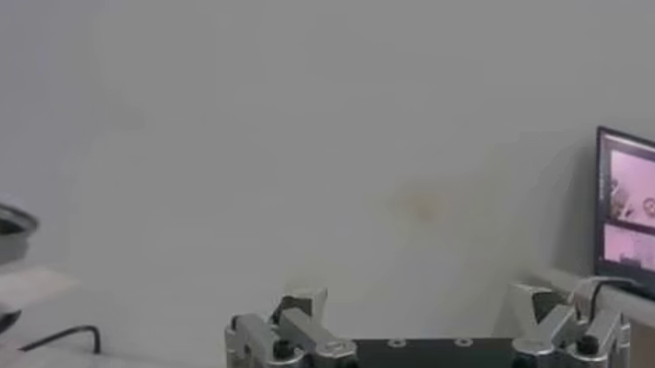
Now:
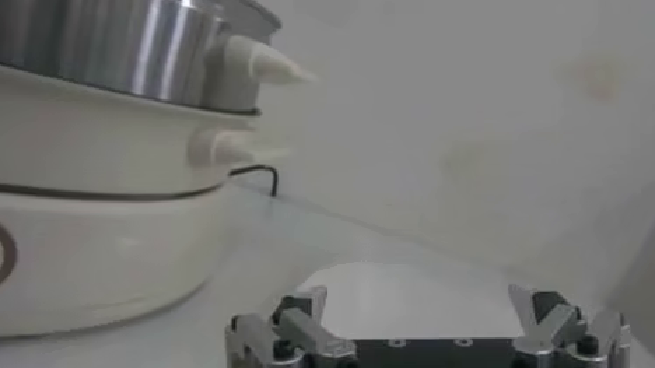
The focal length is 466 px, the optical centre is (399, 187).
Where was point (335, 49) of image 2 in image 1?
[159, 194]
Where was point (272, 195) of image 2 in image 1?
[95, 352]
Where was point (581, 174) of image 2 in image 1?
[416, 292]
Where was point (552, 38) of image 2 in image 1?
[373, 169]
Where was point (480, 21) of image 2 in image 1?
[305, 159]
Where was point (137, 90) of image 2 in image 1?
out of view
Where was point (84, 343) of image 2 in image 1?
out of view
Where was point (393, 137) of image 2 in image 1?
[228, 276]
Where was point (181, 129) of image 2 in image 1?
out of view
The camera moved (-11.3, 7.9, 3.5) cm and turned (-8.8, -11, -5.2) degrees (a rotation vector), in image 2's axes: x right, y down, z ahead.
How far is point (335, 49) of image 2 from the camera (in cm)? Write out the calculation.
Same point in image 1: (159, 194)
Lens distortion: small
With the camera's turn undone = (159, 194) rotated by (8.8, 11, 5.2) degrees = (264, 107)
Disparity in x = 264 - 335 = -71 px
Pixels from centre = 264 - 399 = -135 px
Depth = (focal length * move right - pixels from centre * move ahead) / disparity = (466 * (-11.3) - (-135) * 3.5) / (-71) = (-5265.8 - (-472.5)) / (-71) = -4793.3 / (-71) = 67.5 cm
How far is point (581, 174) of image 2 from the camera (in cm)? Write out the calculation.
Same point in image 1: (416, 292)
Lens distortion: small
With the camera's turn undone = (416, 292) rotated by (8.8, 11, 5.2) degrees = (499, 225)
Disparity in x = 499 - 581 = -82 px
Pixels from centre = 499 - 399 = 100 px
Depth = (focal length * move right - pixels from centre * move ahead) / disparity = (466 * (-11.3) - 100 * 3.5) / (-82) = (-5265.8 - 350) / (-82) = -5615.8 / (-82) = 68.5 cm
